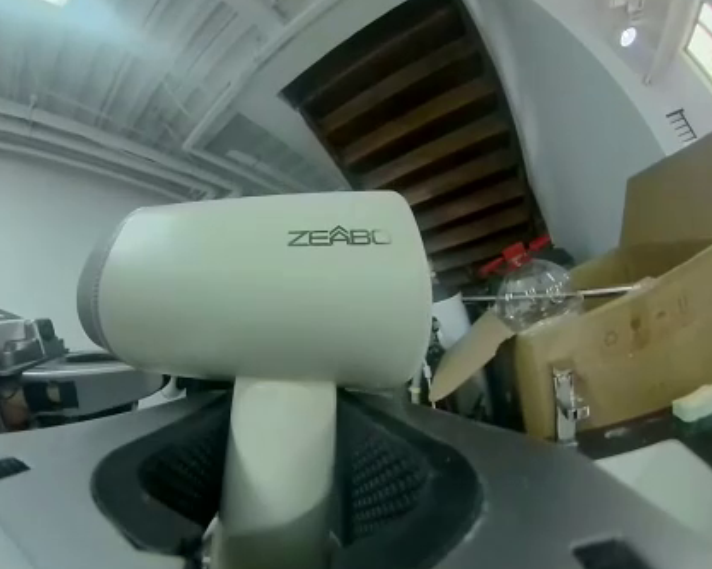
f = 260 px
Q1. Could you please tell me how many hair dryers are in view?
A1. Just one.

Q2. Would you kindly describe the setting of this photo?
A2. It is an indoor, cluttered workspace with a high white ceiling that has exposed pipes.

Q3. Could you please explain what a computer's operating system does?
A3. It manages the computer's hardware and lets other programs run on it.

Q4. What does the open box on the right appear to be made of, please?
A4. Brown cardboard.

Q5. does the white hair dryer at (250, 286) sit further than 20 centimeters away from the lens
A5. no

